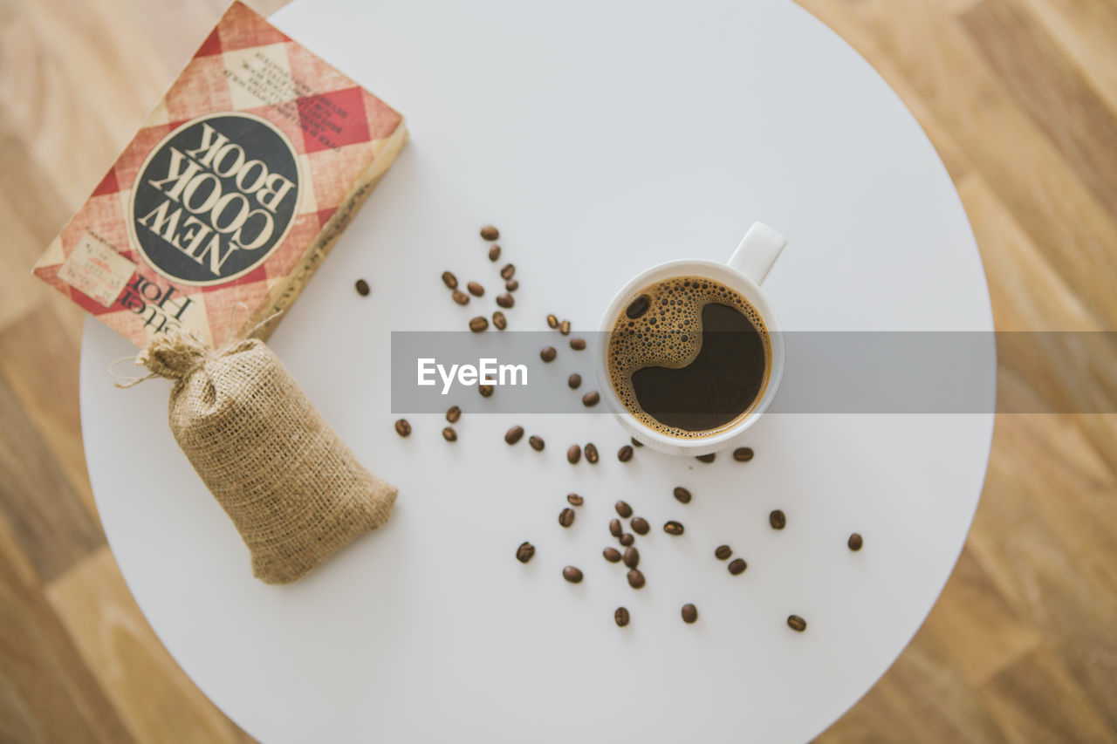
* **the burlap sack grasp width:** 0.064 metres
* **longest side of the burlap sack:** 0.129 metres
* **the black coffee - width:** 0.079 metres
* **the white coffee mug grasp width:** 0.082 metres
